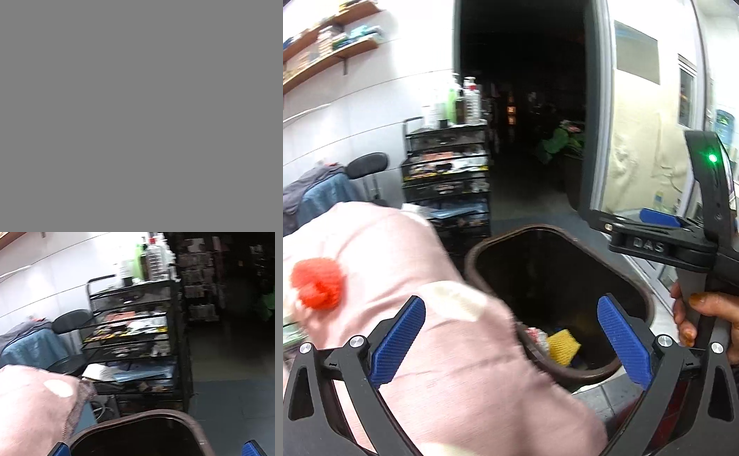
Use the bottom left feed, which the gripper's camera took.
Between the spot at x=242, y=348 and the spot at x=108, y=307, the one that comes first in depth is the spot at x=108, y=307.
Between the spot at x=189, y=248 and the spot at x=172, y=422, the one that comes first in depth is the spot at x=172, y=422.
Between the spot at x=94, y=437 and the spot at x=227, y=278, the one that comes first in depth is the spot at x=94, y=437.
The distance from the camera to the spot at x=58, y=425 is 349 millimeters.
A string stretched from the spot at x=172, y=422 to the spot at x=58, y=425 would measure 206 millimeters.
